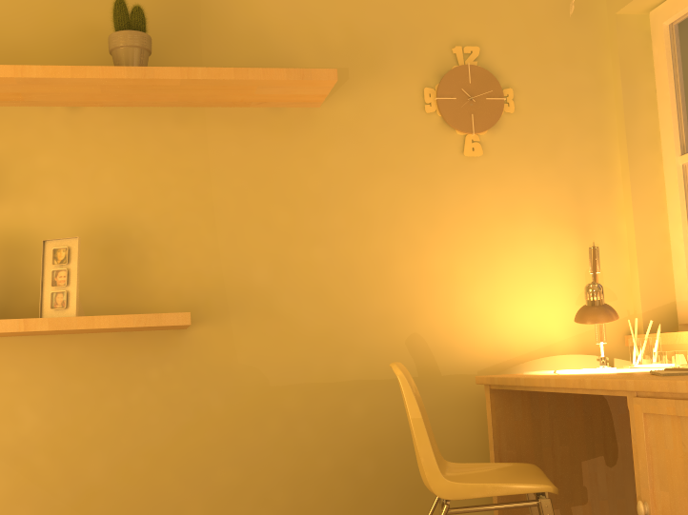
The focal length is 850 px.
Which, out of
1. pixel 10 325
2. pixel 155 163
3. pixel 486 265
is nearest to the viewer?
pixel 10 325

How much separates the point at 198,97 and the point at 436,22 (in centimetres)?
100

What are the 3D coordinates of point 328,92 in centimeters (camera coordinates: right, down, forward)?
(-6, -58, 298)

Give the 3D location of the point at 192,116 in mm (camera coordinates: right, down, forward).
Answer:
(-548, -508, 3030)

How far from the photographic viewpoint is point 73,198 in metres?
2.90

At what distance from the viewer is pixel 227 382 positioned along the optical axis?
294 centimetres

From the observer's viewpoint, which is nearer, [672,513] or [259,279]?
[672,513]

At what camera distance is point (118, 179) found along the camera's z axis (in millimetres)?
2939

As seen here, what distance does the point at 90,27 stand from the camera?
2.99 meters

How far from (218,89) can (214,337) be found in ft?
2.81

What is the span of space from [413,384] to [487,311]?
1.98 feet

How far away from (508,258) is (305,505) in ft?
3.90

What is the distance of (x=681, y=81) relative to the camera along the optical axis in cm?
328

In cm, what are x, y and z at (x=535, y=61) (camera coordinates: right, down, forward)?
(74, -76, 337)

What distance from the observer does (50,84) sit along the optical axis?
2.69 metres

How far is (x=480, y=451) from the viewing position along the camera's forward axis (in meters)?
3.12

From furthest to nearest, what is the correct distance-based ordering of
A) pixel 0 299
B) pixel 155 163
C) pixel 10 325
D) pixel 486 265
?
pixel 486 265 → pixel 155 163 → pixel 0 299 → pixel 10 325

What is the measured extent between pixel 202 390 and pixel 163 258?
0.48 metres

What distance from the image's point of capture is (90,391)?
9.26ft

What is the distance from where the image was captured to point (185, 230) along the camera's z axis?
2.97 m

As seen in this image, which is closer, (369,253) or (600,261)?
(369,253)

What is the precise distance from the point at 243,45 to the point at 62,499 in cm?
173
